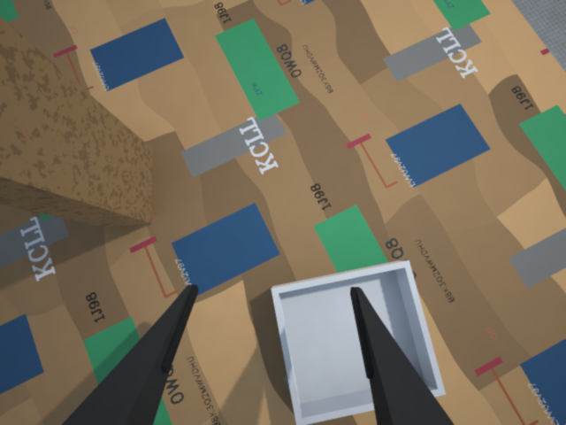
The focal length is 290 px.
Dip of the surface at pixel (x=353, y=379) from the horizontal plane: 0°
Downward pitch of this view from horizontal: 80°
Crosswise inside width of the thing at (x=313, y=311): 6.3 centimetres
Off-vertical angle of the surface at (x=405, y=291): 1°
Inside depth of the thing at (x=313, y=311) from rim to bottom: 1.6 centimetres
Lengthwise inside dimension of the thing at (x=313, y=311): 7.2 centimetres
